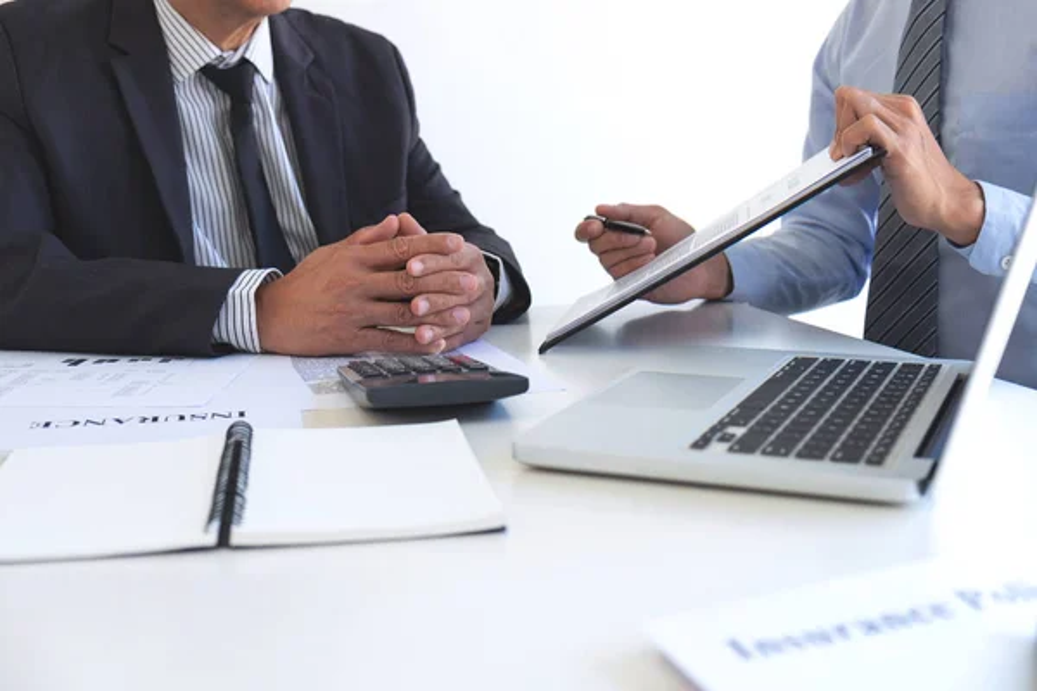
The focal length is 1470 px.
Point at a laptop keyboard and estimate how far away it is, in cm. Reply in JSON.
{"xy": [827, 412], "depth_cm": 124.7}
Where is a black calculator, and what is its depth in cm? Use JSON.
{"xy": [427, 380], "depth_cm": 135.7}
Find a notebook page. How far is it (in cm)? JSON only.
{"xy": [363, 484], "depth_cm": 115.6}
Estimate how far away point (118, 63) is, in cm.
203.1
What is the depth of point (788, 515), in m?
1.11
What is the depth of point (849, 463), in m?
1.13
